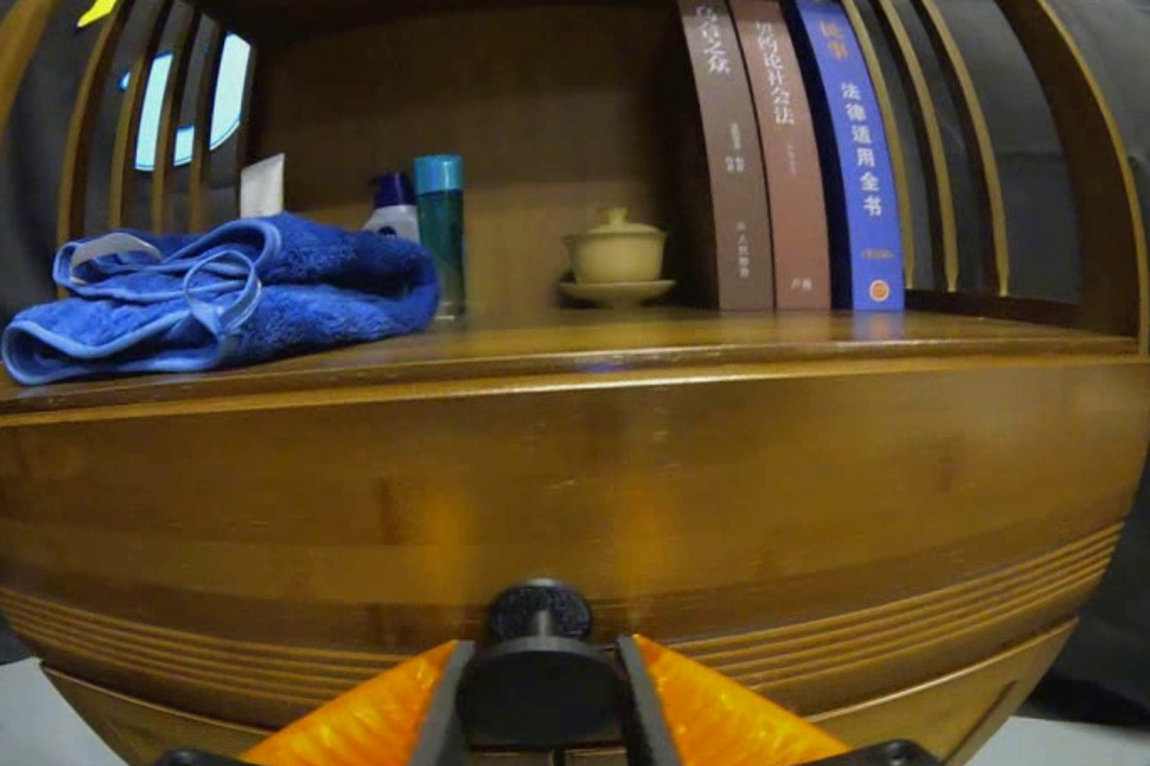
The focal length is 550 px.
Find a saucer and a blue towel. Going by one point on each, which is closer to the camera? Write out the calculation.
Saucer: at (604, 292), depth ≈ 38.4 cm
Blue towel: at (221, 314), depth ≈ 14.6 cm
Compare the depths: 14.6 < 38.4
Closer: blue towel
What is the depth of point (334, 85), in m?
0.413
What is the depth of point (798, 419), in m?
0.132
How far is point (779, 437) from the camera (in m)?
0.134
